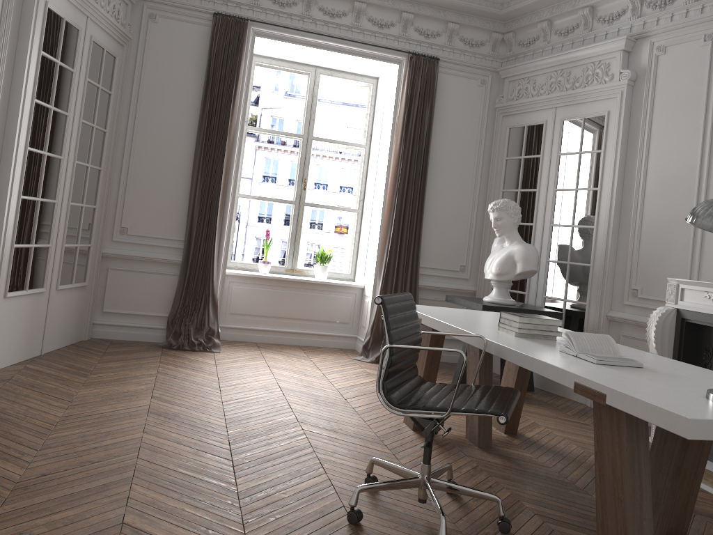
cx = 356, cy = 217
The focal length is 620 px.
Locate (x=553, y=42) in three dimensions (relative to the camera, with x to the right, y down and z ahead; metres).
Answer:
(1.92, -1.70, 5.99)

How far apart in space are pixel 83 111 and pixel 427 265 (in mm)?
3545

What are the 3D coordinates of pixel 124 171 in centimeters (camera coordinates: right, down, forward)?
(-213, -43, 565)

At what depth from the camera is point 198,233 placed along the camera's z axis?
572cm

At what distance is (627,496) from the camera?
6.66ft

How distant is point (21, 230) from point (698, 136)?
4.98m

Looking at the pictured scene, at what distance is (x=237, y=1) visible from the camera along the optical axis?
233 inches

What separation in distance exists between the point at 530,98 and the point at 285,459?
4.38 m

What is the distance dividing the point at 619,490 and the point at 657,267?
3.19m

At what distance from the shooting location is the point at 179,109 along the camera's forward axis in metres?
5.79

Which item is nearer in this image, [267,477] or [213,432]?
[267,477]

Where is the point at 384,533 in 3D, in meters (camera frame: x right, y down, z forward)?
(0.11, 1.25, 2.44)

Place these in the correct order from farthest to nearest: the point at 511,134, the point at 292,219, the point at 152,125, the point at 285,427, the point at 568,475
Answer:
the point at 292,219 → the point at 511,134 → the point at 152,125 → the point at 285,427 → the point at 568,475

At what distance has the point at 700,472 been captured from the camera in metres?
2.23

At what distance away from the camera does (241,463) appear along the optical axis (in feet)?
9.80

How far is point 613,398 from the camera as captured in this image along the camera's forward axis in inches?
80.2

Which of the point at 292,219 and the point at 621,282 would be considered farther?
the point at 292,219

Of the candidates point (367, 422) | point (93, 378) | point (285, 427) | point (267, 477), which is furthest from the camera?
point (93, 378)

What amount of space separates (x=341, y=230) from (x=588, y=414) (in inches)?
216

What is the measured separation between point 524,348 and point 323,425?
1542mm

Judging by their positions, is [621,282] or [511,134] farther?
[511,134]

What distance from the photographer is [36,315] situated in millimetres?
4554

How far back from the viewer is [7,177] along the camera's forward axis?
3.97 metres
